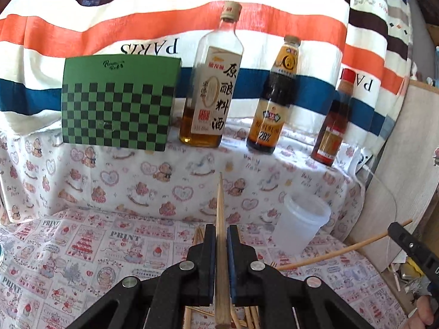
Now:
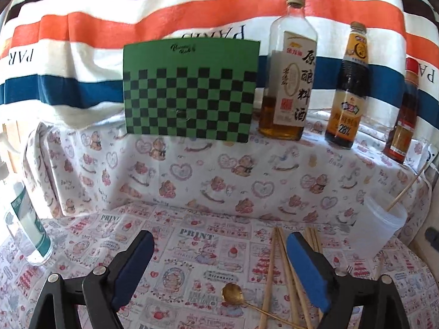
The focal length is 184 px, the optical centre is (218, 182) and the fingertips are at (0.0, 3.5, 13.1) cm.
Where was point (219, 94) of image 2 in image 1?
[140, 107]
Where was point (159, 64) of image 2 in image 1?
[92, 79]
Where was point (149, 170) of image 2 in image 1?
[82, 177]
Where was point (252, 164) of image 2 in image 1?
[171, 170]
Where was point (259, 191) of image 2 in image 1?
[179, 195]
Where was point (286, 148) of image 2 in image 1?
[203, 155]
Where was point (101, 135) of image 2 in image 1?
[42, 142]
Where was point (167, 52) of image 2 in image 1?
[99, 67]
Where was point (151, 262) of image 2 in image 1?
[86, 263]
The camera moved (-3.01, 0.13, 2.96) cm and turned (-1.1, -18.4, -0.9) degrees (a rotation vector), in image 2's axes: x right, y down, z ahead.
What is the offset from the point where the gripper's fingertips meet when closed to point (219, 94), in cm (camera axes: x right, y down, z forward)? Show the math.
In image 1: (140, 107)
Lens distortion: too large to triangulate
Depth by eye: about 19.7 cm
Right of the camera: about 0.1 cm
Down from the camera: about -10.3 cm
From the fingertips = (right, down, depth) - fingertips = (0.1, -10.3, 19.7) - (0.0, 3.5, 13.1) = (0.1, -13.8, 6.6) cm
Would the fingertips close on that exact spot? no
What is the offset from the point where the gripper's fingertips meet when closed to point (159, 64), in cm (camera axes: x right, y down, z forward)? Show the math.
In image 1: (92, 79)
Lens distortion: too large to triangulate
Depth by eye: about 18.0 cm
Right of the camera: about -7.1 cm
Down from the camera: about -14.2 cm
From the fingertips = (right, down, depth) - fingertips = (-7.1, -14.2, 18.0) - (0.0, 3.5, 13.1) = (-7.1, -17.7, 4.9) cm
Would the fingertips close on that exact spot? no
